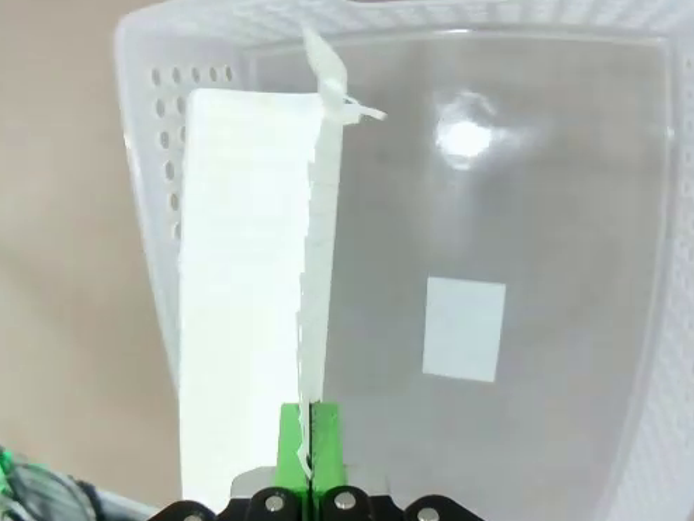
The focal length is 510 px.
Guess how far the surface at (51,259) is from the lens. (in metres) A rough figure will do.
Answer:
Looks like 0.30m.
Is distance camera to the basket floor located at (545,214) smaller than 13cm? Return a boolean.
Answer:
False
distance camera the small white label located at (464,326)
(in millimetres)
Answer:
Depth: 231mm.
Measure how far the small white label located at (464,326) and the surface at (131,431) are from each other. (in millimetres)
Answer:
Somewhere around 253mm.
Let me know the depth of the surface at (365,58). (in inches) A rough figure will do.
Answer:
Maybe 8in.
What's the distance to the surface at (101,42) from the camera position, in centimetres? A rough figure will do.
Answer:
It's roughly 24cm from the lens.
